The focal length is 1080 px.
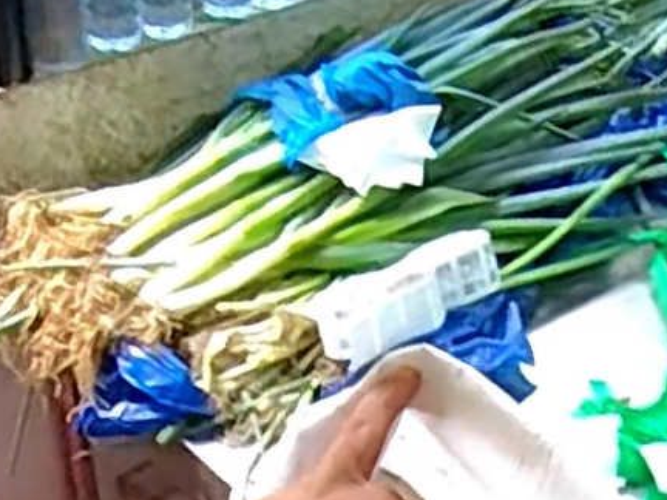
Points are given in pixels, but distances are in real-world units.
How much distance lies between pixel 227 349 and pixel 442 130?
350 mm

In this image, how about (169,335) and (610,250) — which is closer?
(169,335)

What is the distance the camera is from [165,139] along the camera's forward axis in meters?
1.29

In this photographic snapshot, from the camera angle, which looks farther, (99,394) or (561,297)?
(561,297)

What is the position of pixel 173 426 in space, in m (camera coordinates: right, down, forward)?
(-0.146, 0.161, 0.984)

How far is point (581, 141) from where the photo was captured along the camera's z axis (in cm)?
125.9

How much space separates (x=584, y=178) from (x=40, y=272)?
0.61 m

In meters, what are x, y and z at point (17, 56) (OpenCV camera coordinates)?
(-0.342, -0.210, 1.145)

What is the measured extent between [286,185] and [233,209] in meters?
0.06

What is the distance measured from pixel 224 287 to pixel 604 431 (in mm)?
371

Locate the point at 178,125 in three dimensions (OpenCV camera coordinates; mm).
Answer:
(-188, -151, 1295)

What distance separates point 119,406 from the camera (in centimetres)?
99.0

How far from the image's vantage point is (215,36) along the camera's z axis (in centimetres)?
128.7

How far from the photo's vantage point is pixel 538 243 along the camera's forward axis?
3.751ft

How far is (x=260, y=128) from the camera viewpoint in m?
1.16

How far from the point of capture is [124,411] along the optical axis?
38.92 inches

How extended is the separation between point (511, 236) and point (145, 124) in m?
0.45

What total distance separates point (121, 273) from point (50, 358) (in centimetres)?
11.0

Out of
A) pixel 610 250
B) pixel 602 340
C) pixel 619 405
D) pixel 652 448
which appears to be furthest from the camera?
pixel 610 250

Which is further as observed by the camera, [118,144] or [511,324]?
[118,144]

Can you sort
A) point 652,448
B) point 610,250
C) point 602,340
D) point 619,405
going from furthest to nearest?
1. point 610,250
2. point 602,340
3. point 619,405
4. point 652,448

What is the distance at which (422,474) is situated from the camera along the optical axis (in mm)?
326

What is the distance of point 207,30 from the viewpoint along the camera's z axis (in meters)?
1.28
